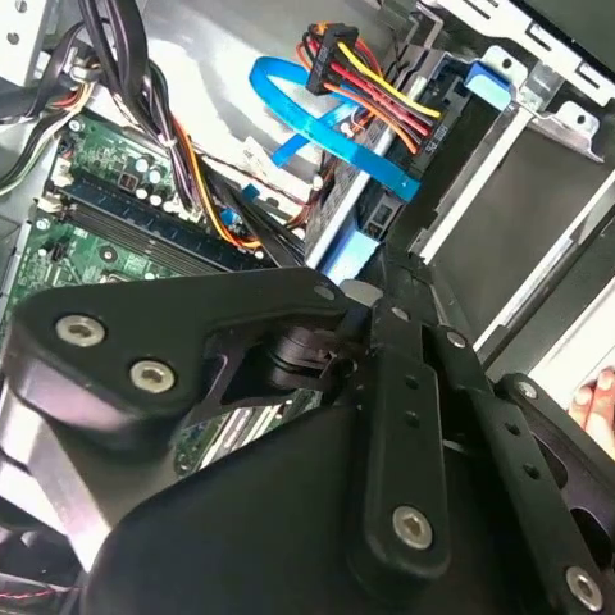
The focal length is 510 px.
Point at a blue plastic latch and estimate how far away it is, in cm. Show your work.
Pixel: (483, 82)
Edges: (468, 73), (510, 100)
Size in the image = sqrt((510 - 468)^2 + (100 - 73)^2) = 50 px
Physical size ≈ 1.8 cm
Depth = focal length * physical size / size in the image = 510 * 1.8 / 50 = 18.4 cm
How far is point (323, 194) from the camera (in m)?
0.265
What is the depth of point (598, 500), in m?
0.102
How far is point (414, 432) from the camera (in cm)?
8.2
